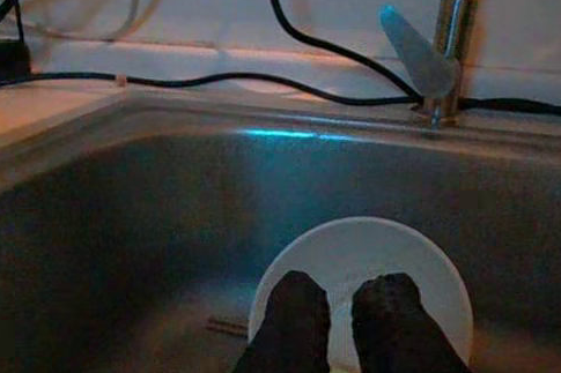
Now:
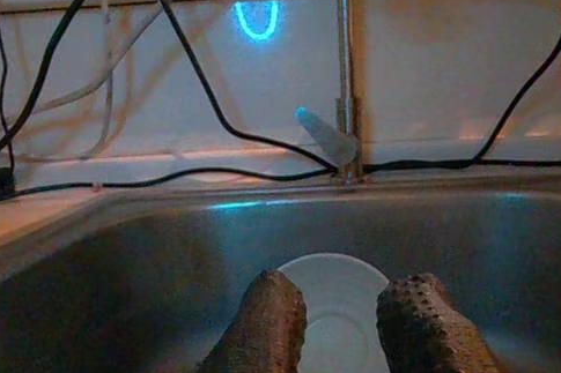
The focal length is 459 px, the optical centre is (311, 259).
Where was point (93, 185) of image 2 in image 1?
[116, 78]
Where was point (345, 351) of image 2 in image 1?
hidden
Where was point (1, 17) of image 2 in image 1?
out of view
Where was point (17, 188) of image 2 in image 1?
[32, 70]
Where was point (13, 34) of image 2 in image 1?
out of view
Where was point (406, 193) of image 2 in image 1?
[511, 150]
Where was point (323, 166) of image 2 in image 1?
[404, 93]
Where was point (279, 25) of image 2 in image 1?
out of view
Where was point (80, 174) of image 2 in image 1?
[103, 62]
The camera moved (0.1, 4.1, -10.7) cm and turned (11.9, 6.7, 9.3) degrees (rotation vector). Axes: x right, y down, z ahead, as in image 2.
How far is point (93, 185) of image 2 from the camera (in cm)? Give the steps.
Match in image 1: (116, 78)
Lens distortion: small
With the camera's turn undone = (116, 78) rotated by (-11.9, -6.7, -9.3) degrees = (42, 211)
Shift in x = 42 - 93 = -51 px
Pixels from centre = 42 - 311 = -269 px
Depth = (focal length * move right - pixels from centre * move ahead) / shift = (459 * 0.1 - (-269) * (-10.7)) / (-51) = (45.9 - 2878.3) / (-51) = -2832.4 / (-51) = 55.5 cm
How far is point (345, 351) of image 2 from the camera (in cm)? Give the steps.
Match in image 1: hidden, so can't triangulate
Estimated depth: about 45.6 cm
